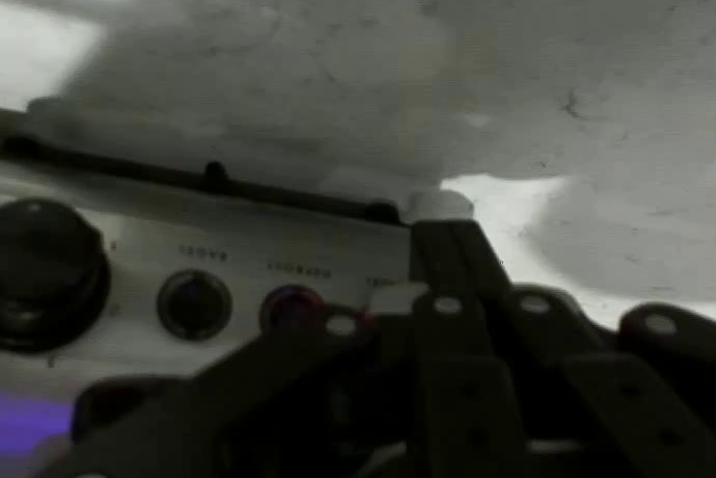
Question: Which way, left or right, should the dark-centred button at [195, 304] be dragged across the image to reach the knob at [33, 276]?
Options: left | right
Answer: left

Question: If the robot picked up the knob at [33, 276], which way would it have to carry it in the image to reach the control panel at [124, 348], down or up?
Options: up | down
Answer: down

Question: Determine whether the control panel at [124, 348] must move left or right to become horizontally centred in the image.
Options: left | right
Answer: right

